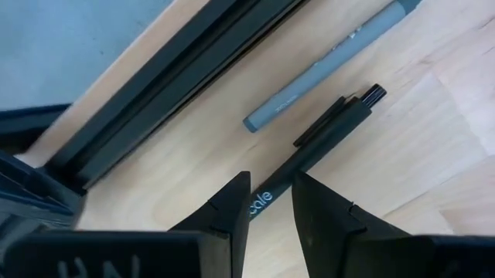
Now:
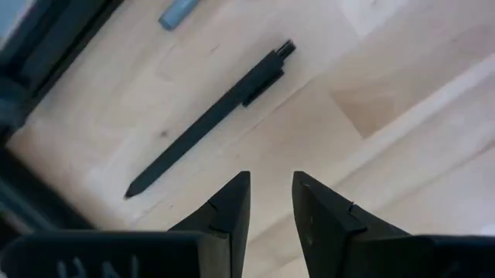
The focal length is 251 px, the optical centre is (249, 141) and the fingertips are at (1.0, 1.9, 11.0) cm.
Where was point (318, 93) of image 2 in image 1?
[429, 212]
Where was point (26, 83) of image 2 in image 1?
[82, 184]
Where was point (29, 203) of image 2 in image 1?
out of view
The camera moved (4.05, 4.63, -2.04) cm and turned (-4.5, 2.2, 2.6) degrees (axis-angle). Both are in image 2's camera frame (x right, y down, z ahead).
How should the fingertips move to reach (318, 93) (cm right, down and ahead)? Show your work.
Match in image 1: (429, 212)
Lens distortion: small
Without the rotation = (429, 212) rotated by (4.5, -2.2, -2.6) degrees = (414, 182)
Shift in x = 414 − 318 = 96 px
Pixels from centre = 414 − 249 = 165 px
Depth = (focal length × move right − pixels from centre × move ahead) ÷ shift = (251 × 4.05 − 165 × (-2.04)) ÷ 96 = (1016.55 − (-336.6)) ÷ 96 = 1353.15 ÷ 96 = 14.1 cm
Right of the camera = (x − centre x) × depth ÷ focal length = (318 − 249) × 14.1 ÷ 251 = 3.9 cm
Down from the camera = (y − centre y) × depth ÷ focal length = (93 − 141) × 14.1 ÷ 251 = -2.7 cm
From the fingertips = (right, down, depth) − fingertips = (3.9, -2.7, 14.1) − (1.0, 1.9, 11.0) = (2.9, -4.6, 3.1) cm
Between the fingers? no
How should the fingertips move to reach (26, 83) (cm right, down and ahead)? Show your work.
Match in image 1: (82, 184)
Lens distortion: small
Without the rotation = (82, 184) rotated by (4.5, -2.2, -2.6) degrees = (72, 173)
Shift in y = 173 − 83 = 90 px
Pixels from centre = 173 − 141 = 32 px
Depth = (focal length × move down − pixels from centre × move ahead) ÷ shift = (251 × 4.63 − 32 × (-2.04)) ÷ 90 = (1162.13 − (-65.28)) ÷ 90 = 1227.41 ÷ 90 = 13.6 cm
Right of the camera = (x − centre x) × depth ÷ focal length = (26 − 249) × 13.6 ÷ 251 = -12.1 cm
Down from the camera = (y − centre y) × depth ÷ focal length = (83 − 141) × 13.6 ÷ 251 = -3.1 cm
From the fingertips = (right, down, depth) − fingertips = (-12.1, -3.1, 13.6) − (1.0, 1.9, 11.0) = (-13.1, -5.0, 2.6) cm
Between the fingers? no
